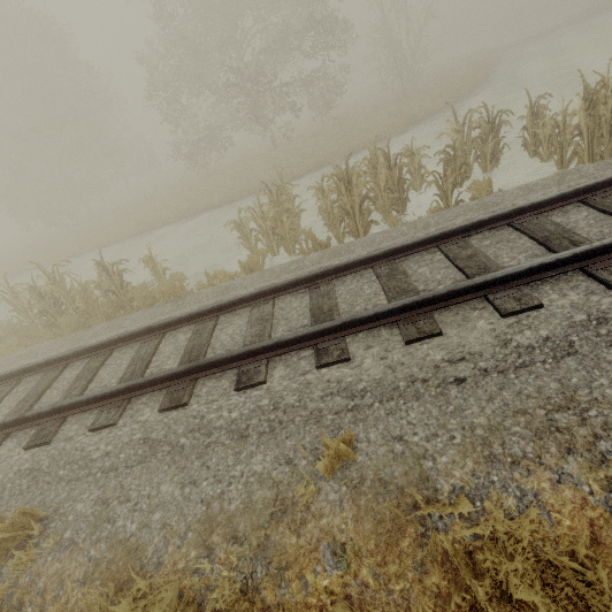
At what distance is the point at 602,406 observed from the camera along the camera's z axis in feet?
9.43

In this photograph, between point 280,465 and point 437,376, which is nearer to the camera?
point 280,465

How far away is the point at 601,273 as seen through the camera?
3828 mm

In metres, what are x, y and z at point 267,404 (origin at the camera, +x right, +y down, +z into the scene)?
(-0.42, 1.06, 3.93)

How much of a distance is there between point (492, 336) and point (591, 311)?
0.89 metres

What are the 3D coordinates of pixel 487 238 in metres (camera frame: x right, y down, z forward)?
(2.54, -0.95, 5.28)

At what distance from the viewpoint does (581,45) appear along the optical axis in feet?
74.6

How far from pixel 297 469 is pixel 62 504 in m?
2.66

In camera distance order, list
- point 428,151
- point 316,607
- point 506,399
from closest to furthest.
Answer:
point 316,607 < point 506,399 < point 428,151

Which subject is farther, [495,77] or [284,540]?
[495,77]

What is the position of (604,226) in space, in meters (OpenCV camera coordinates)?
(3.61, -0.97, 4.60)

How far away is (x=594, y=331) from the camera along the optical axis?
3.41m

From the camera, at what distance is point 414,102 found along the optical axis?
2093 centimetres

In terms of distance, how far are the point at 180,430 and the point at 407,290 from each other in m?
3.20

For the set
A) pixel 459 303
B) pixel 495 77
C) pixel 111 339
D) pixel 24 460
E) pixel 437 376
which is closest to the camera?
pixel 437 376

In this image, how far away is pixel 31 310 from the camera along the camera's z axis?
34.2 feet

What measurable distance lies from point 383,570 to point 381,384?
153 centimetres

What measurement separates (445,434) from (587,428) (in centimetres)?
98

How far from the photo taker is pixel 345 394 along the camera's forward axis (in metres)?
3.74

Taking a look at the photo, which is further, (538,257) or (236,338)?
(236,338)

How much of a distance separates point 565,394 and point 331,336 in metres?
2.26

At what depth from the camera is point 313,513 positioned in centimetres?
295
